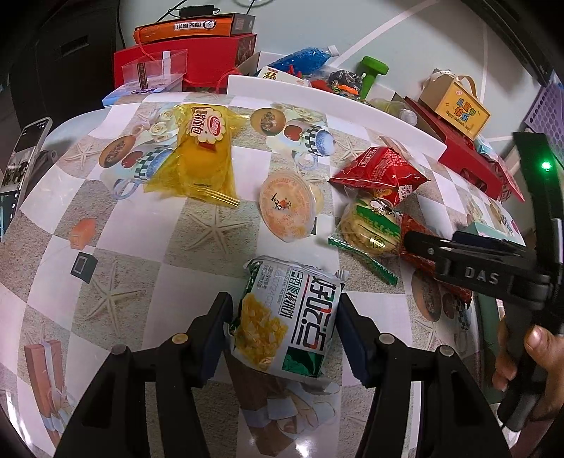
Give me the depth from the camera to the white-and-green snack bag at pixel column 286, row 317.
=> 10.0 cm
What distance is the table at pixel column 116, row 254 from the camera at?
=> 12.1 cm
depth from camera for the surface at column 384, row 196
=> 17.0 cm
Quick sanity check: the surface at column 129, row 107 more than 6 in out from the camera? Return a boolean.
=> True
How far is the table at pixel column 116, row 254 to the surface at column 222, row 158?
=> 10.4 cm
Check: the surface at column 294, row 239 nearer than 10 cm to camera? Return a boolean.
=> False
